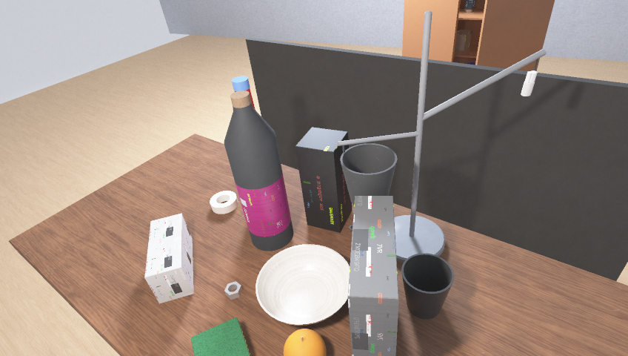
Prompt: I want to know how far the box seen at <373, 278> is from the camera. (Unit: inches) No need to be exact. Answer in a sentence.
Response: It's roughly 16 in from the lens.

Prompt: What distance separates the cup seen at <368, 163> from the camera? (Unit: inches) No need to be exact. Answer in a sentence.
Response: The cup seen at <368, 163> sits about 23 in away.

Prompt: Let me know the depth of the plug seen at <529, 83>. (Unit: inches) No need to be exact. Tell me briefly.
Response: Somewhere near 22 in.

Prompt: Give me the depth of the bowl seen at <303, 284>. (Unit: inches) No need to be exact. Answer in a sentence.
Response: The camera is 26 in from the bowl seen at <303, 284>.

Prompt: Which one is closer to the lens, the spot at <511, 47> or the spot at <334, 262>, in this image? Answer in a sentence.
Response: The spot at <334, 262> is nearer.

